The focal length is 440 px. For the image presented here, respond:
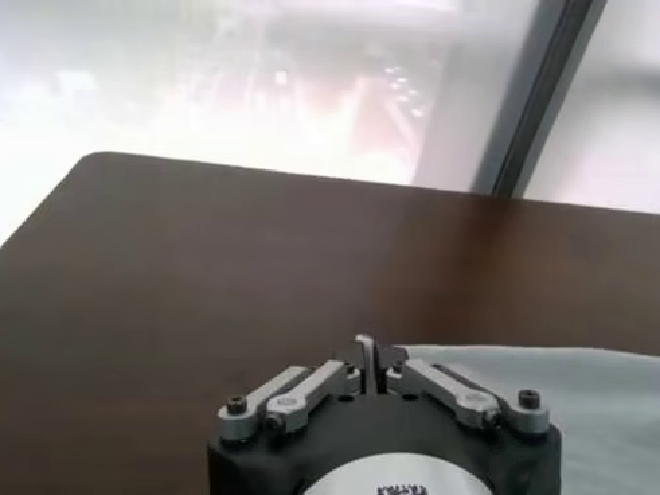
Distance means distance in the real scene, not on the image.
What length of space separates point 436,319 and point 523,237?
17.1cm

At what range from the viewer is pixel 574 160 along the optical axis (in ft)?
2.313

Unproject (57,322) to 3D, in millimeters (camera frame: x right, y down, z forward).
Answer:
(-160, 44, 266)

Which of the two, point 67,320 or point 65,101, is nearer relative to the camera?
point 67,320

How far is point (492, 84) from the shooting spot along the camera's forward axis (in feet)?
2.026

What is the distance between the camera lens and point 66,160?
0.600 m

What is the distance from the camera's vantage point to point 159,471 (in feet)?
0.678

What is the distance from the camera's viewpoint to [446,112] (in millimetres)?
634

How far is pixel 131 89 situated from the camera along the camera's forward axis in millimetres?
564

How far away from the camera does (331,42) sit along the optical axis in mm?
562

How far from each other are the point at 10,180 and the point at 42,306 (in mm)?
437

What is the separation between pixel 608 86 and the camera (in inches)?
25.28

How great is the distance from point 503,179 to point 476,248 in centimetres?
34.0

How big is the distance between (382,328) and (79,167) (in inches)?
12.33

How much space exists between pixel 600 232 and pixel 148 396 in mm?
457

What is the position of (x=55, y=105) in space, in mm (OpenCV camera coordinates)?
(-340, -176, 564)

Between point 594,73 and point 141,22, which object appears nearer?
point 141,22

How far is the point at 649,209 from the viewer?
763 mm

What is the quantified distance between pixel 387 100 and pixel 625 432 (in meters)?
0.486

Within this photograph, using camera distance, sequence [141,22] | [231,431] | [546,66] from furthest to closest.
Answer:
[546,66] > [141,22] > [231,431]

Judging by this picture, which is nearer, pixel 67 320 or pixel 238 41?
pixel 67 320

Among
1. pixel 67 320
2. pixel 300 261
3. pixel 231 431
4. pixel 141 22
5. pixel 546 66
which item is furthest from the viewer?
pixel 546 66

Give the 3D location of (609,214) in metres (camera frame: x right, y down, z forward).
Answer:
(0.327, -0.038, 0.496)
